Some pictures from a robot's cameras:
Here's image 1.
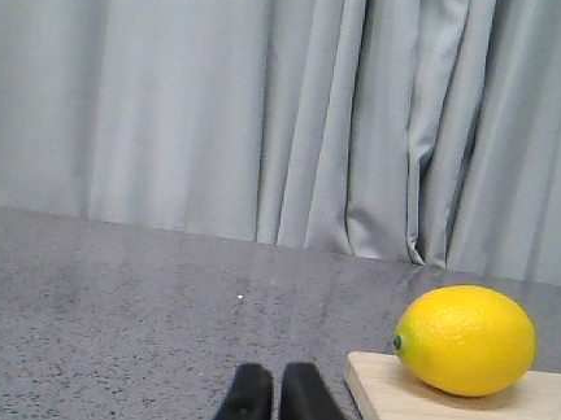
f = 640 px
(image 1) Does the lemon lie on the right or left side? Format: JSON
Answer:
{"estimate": "right"}
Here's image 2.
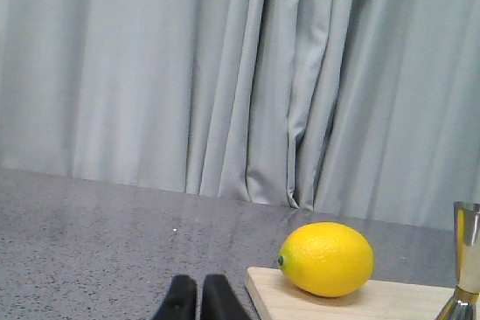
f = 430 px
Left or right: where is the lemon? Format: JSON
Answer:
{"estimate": "right"}
